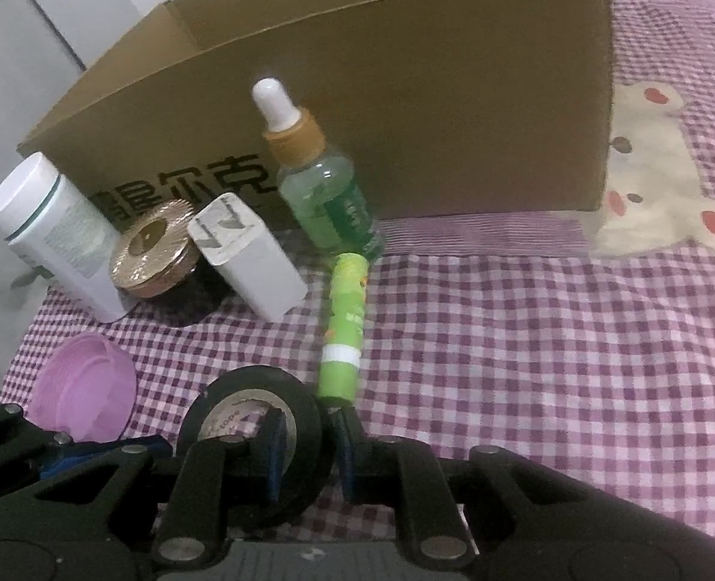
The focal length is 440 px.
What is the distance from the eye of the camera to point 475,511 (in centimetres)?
8.0

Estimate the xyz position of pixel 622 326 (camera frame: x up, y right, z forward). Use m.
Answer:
(-0.013, 0.107, 0.157)

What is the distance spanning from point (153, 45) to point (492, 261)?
32.6 cm

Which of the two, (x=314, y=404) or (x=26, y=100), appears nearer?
(x=314, y=404)

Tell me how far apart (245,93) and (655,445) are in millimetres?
208

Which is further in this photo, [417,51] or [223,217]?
[223,217]

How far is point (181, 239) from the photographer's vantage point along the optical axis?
0.668 feet

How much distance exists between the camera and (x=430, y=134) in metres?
0.175

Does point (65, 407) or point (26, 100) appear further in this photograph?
point (26, 100)

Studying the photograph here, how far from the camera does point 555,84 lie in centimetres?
14.1

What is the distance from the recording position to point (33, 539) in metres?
0.045

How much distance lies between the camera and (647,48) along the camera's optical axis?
0.253 m

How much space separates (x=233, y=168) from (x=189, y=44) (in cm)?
24.2

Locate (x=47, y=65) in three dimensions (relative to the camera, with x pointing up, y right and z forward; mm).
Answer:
(638, -826, 896)

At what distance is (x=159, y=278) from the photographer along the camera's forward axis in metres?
0.200

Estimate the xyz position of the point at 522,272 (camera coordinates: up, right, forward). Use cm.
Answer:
(0.8, 7.1, 18.5)

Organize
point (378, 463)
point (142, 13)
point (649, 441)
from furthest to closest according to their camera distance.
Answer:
1. point (142, 13)
2. point (649, 441)
3. point (378, 463)

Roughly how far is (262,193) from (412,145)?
0.084 m

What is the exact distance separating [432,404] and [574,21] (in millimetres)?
149

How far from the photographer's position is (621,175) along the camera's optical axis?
19.8 centimetres

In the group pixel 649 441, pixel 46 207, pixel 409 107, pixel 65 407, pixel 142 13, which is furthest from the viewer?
pixel 142 13

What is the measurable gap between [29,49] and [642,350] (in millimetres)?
1371

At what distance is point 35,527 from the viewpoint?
1.86 inches
